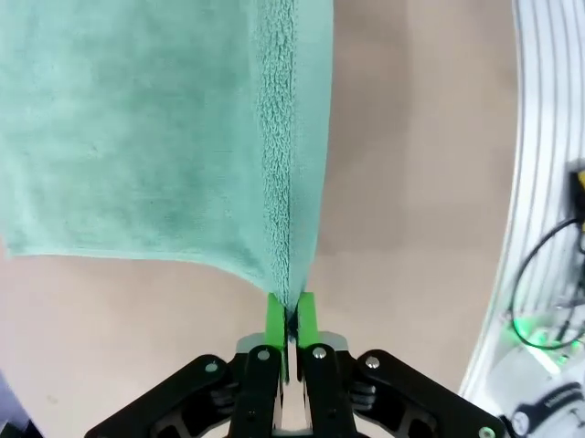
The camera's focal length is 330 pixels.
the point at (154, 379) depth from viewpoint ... 0.283 m.
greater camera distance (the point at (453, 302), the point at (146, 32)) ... The point at (453, 302).
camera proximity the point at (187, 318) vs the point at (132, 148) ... The point at (132, 148).
